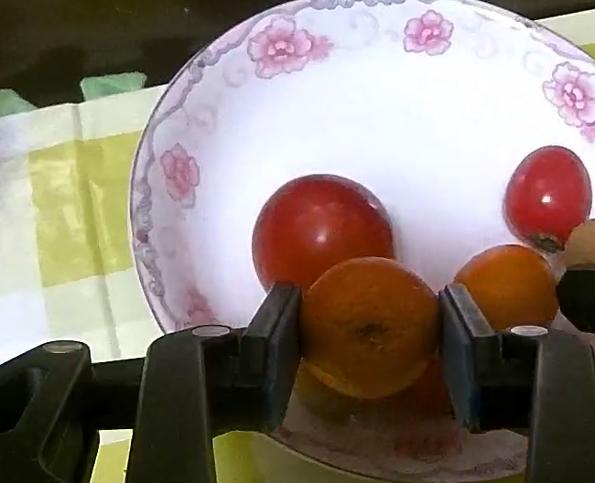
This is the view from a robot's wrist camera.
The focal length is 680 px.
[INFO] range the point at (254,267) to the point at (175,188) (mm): 40
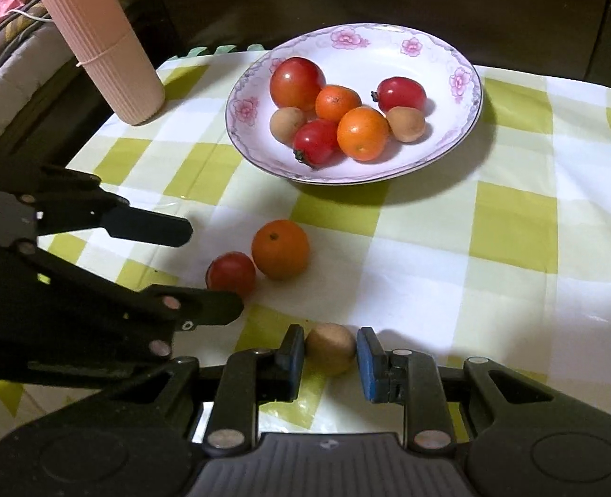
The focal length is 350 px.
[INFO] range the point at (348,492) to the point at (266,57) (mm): 307
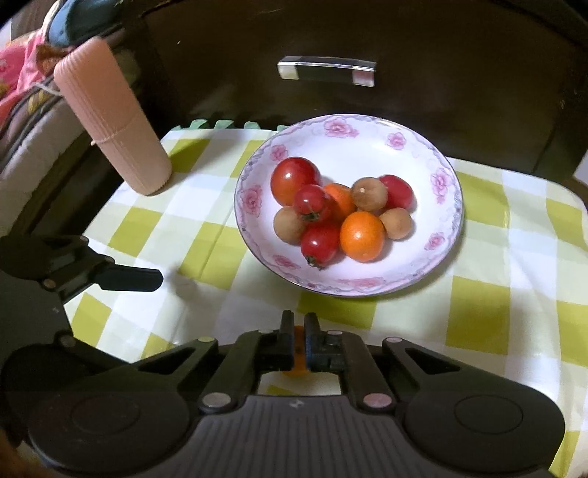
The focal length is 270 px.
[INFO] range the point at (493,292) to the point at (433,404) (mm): 182
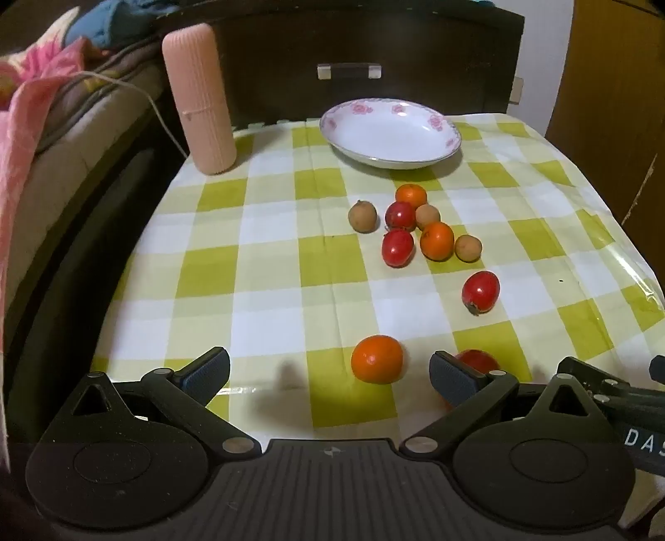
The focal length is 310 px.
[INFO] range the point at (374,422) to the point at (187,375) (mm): 134
